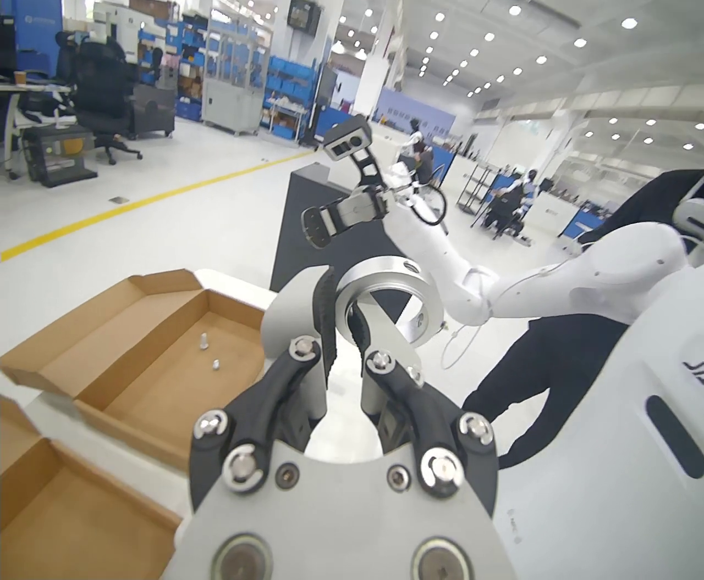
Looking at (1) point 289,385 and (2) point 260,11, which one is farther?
(2) point 260,11

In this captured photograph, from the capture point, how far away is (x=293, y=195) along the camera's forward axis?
1.196m

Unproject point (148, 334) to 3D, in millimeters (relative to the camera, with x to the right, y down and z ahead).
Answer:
(-357, 75, 469)

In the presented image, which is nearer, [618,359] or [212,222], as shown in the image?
[618,359]

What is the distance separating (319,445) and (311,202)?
100.7cm

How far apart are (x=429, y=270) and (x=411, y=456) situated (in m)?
0.525

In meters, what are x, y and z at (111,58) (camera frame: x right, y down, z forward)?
(-2.504, -2.545, 2.522)

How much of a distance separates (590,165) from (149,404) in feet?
26.300

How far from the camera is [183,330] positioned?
1.848 ft

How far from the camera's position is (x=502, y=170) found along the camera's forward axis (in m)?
5.635

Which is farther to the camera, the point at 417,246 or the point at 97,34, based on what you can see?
the point at 97,34

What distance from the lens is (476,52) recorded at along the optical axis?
18.765ft

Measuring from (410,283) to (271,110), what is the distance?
22.376 ft

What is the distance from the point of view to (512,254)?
4566 millimetres

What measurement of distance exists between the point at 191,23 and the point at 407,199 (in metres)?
6.733

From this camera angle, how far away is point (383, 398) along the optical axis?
0.084 meters

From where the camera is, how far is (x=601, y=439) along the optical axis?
0.246 m

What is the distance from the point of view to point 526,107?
224.55 inches

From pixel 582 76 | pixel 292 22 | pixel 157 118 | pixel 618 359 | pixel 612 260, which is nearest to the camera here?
pixel 618 359

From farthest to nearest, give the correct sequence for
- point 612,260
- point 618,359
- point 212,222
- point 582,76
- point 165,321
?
point 582,76, point 212,222, point 165,321, point 612,260, point 618,359

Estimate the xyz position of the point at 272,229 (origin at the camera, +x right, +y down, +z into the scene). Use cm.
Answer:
(-72.8, -65.7, 270.1)

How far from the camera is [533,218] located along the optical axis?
18.918 feet

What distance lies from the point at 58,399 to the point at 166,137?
4915 mm
